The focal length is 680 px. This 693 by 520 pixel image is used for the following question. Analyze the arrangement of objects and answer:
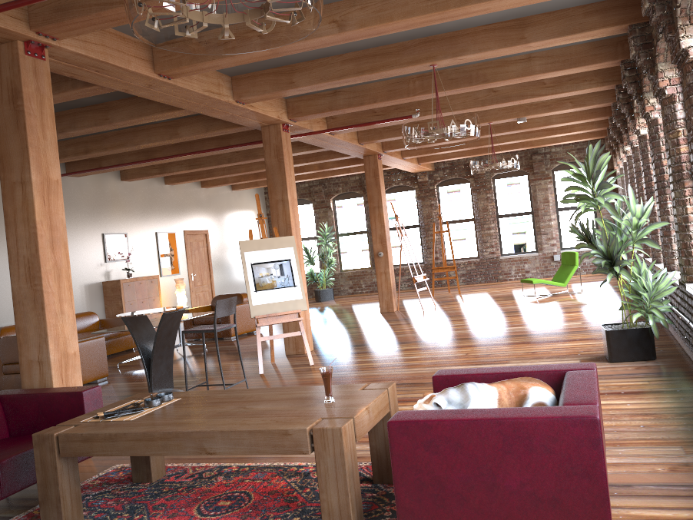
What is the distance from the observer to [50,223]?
5028 mm

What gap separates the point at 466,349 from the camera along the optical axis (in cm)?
798

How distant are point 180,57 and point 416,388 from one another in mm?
3682

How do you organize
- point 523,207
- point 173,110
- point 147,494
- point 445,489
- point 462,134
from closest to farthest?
1. point 445,489
2. point 147,494
3. point 462,134
4. point 173,110
5. point 523,207

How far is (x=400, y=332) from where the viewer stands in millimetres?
10099

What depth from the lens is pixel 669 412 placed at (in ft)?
15.1

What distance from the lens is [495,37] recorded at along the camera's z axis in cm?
660

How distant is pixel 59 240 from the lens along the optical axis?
16.7 ft

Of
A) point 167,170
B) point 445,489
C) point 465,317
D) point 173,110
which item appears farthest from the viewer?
point 167,170

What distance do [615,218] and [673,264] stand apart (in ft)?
5.96

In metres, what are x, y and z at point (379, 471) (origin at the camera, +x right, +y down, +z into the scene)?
(0.19, 1.17, 3.82)

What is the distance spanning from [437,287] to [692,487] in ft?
47.7

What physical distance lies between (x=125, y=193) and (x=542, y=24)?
31.1ft

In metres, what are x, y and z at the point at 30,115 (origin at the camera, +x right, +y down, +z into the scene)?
(-2.28, -1.04, 4.93)

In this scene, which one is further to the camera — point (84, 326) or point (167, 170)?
point (167, 170)

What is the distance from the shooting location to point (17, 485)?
4.00 metres

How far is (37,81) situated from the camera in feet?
16.5

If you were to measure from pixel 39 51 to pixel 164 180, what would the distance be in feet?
32.4

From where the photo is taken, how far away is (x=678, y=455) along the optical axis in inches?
148

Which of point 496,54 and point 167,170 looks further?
point 167,170

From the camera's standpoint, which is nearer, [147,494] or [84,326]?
[147,494]

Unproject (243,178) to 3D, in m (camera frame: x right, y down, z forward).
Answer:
(-2.37, -1.89, 15.79)

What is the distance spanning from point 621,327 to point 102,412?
4639mm
